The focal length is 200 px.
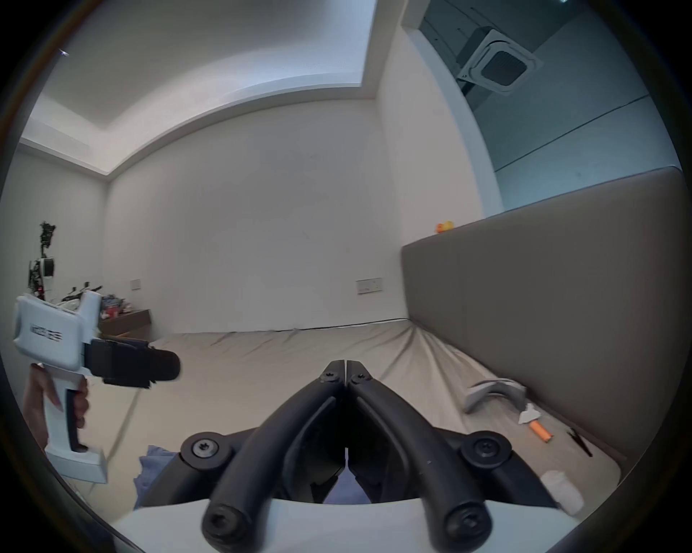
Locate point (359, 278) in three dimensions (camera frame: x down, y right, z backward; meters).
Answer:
(0.014, 0.094, -1.397)

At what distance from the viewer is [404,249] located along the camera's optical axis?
126.9 centimetres

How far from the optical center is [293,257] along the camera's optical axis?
136.4cm

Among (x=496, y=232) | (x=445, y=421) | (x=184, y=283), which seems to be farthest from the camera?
(x=184, y=283)

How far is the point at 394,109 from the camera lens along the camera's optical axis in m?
1.055

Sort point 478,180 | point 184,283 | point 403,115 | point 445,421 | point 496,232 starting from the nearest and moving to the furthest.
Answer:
1. point 445,421
2. point 496,232
3. point 478,180
4. point 403,115
5. point 184,283

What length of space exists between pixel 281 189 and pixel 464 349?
4.773 ft

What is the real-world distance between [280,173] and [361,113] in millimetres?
858

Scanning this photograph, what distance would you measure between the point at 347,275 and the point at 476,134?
110.8 centimetres

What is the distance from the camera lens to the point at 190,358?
85.9cm

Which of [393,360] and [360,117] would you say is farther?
[360,117]

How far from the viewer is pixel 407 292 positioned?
4.357 ft

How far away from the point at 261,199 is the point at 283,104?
0.927 metres

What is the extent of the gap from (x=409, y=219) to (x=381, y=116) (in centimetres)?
94.7

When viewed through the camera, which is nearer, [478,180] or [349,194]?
[478,180]

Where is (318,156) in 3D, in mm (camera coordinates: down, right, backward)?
(-893, -209, -1345)

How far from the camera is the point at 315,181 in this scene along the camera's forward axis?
4.437ft

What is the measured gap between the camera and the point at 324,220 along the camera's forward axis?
1.368 m

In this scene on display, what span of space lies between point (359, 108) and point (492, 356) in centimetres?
190.7

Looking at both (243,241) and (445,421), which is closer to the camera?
(445,421)

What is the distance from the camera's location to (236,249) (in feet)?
4.380

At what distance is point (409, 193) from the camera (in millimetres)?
1166

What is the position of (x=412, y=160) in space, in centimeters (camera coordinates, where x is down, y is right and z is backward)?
(-68.1, 38.4, -102.8)
